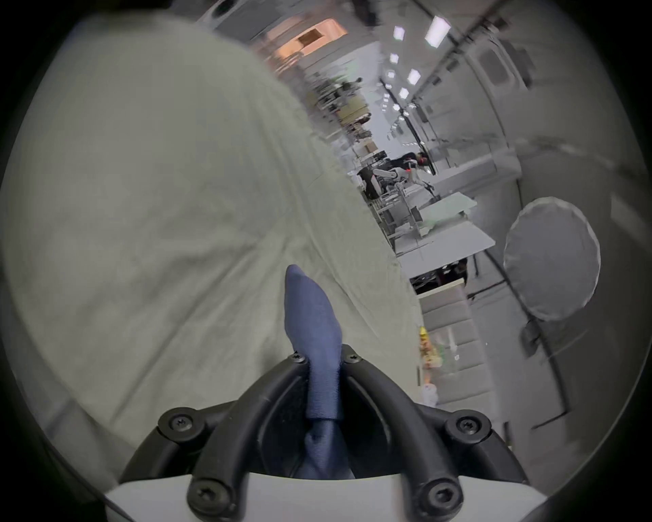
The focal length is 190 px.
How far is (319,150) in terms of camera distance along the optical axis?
747mm

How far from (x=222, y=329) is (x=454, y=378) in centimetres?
108.9

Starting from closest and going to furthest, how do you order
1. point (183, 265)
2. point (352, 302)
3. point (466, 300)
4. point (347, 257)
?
point (183, 265) < point (352, 302) < point (347, 257) < point (466, 300)

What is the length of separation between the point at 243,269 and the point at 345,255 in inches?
12.76

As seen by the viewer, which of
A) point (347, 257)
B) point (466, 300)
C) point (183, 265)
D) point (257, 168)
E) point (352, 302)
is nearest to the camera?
point (183, 265)

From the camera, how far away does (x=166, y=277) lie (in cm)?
14.3

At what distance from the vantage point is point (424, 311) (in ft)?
3.97

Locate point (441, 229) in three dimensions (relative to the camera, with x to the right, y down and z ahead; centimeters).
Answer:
(242.8, -67.5, 357.6)

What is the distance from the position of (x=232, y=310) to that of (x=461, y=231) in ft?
12.86

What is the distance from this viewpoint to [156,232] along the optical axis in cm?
14.4

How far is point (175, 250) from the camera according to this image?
0.16 m

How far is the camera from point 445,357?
724 mm

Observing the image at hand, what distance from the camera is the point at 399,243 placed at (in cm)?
428.4

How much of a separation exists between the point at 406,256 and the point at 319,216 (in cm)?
354.9

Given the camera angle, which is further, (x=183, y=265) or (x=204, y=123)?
(x=204, y=123)

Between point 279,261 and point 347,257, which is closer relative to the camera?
point 279,261

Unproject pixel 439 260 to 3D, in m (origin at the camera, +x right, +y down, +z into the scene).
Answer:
(1.860, -0.024, 2.819)

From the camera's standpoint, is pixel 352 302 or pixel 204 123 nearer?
pixel 204 123

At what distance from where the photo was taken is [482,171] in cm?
428.3

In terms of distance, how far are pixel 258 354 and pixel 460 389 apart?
3.351 feet

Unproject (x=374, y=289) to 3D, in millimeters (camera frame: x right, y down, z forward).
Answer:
(150, 87, 593)

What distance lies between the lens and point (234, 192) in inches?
10.20

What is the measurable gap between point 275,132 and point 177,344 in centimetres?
55.2
